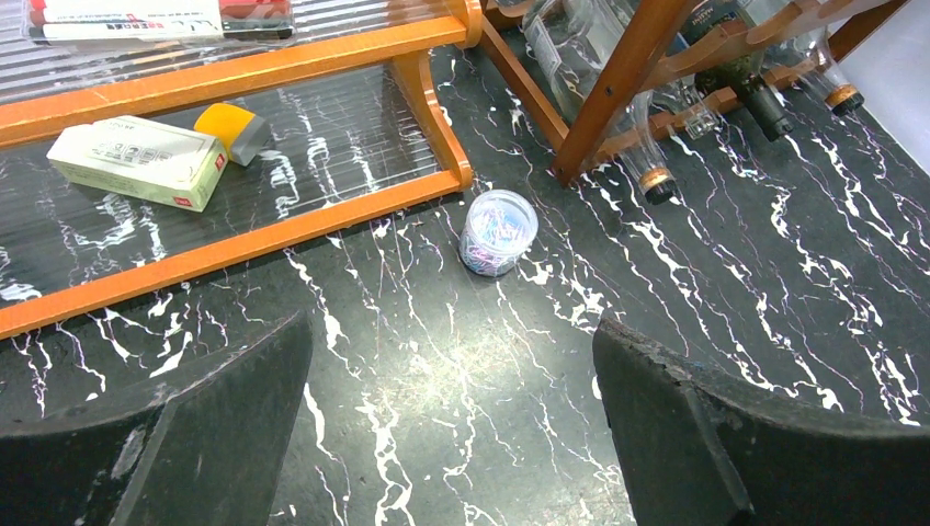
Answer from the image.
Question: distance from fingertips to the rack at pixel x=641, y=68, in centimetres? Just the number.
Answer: 28.4

